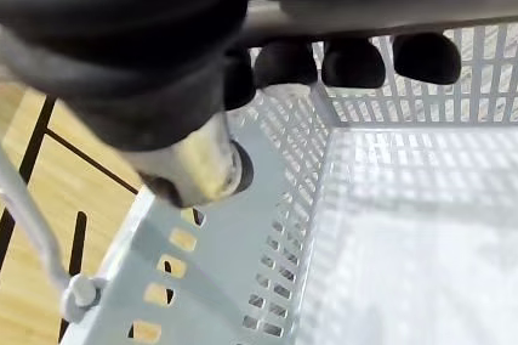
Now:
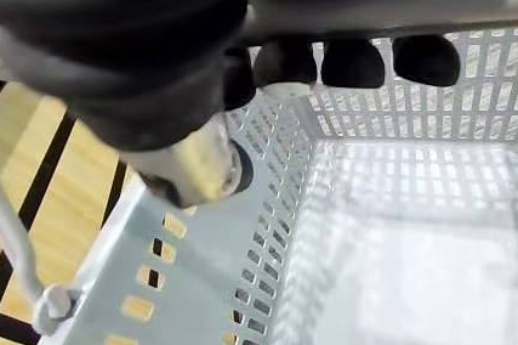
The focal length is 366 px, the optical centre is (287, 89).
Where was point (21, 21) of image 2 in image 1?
on the gripper
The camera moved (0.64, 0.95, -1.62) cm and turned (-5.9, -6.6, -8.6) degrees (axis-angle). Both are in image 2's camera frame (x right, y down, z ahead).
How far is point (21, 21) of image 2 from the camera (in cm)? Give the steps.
Same point in image 1: it moves with the camera, so can't triangulate
Depth by eye ≈ 5.2 cm
